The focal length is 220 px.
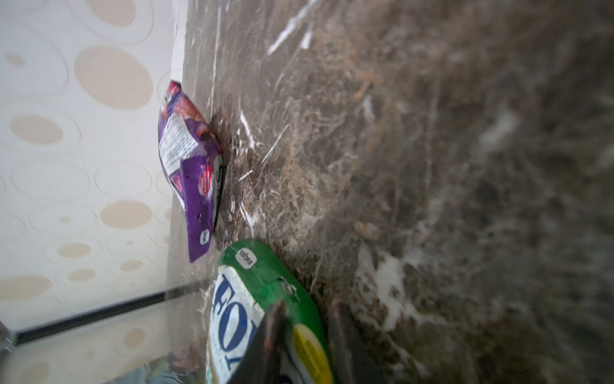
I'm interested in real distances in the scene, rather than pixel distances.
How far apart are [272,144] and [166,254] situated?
786mm

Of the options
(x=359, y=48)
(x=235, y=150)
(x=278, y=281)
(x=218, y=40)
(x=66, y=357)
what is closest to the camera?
(x=359, y=48)

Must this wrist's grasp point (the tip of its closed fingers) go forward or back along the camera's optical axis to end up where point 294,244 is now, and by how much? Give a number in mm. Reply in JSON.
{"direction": "forward", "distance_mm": 30}

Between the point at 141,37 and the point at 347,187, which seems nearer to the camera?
the point at 347,187

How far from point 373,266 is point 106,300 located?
102.7 cm

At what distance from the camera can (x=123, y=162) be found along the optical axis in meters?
0.478

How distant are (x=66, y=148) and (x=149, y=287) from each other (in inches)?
23.00

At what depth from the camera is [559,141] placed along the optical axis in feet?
0.149

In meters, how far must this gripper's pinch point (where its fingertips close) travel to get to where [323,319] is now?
0.018

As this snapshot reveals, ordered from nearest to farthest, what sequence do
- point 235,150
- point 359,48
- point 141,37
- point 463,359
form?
point 463,359
point 359,48
point 235,150
point 141,37

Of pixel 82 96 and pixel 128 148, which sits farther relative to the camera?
pixel 128 148

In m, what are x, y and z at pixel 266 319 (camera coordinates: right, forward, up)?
(-0.015, 0.080, -0.045)

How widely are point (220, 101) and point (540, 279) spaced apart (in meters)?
0.247

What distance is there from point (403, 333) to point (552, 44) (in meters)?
0.083

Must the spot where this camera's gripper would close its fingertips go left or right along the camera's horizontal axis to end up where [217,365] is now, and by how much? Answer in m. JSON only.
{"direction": "left", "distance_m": 0.041}

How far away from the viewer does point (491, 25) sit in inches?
2.10

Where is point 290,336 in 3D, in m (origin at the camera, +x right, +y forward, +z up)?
(-0.006, 0.086, -0.055)

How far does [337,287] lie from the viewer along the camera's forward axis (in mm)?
98

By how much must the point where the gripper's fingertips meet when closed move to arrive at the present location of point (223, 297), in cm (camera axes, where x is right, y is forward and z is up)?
(-4.4, 2.2, -0.4)

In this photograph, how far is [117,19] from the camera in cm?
33.3

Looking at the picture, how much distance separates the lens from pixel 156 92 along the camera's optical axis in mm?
420

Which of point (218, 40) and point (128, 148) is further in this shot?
point (128, 148)

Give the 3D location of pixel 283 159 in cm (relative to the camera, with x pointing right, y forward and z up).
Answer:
(-1.4, 13.0, 1.7)

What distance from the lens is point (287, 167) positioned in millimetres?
128

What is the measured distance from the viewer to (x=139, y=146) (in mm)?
471

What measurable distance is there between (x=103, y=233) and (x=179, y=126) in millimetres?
564

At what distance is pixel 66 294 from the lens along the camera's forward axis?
63.7 centimetres
